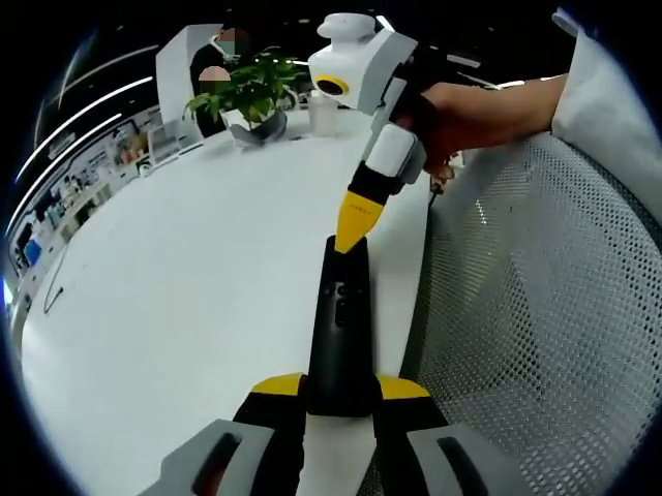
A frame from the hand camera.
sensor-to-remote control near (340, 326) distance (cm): 13.0
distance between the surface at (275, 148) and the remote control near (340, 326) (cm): 50.9
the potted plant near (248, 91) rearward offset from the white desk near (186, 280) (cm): 24.8
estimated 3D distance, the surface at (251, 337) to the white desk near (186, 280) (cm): 10.6
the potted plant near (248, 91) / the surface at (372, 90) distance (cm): 55.9
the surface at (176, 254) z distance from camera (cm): 20.9
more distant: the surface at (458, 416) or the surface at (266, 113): surface at (266, 113)
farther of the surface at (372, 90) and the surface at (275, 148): surface at (275, 148)
